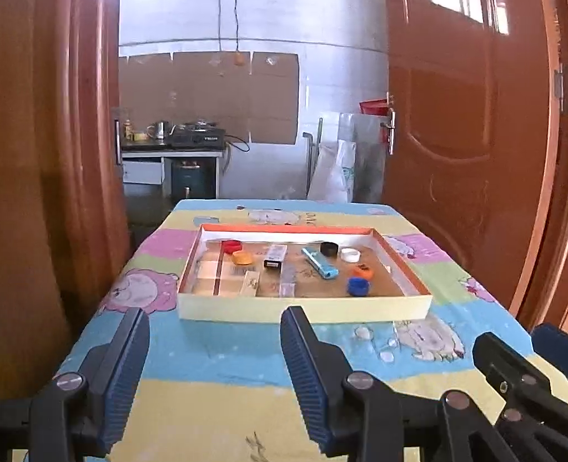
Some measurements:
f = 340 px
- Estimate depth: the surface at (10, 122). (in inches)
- 7.8 inches
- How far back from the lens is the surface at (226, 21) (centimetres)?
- 206.4 centimetres
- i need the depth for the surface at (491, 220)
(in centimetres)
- 75.2 centimetres
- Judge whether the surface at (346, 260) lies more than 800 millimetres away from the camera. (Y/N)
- N
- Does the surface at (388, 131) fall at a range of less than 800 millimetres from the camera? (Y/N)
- N
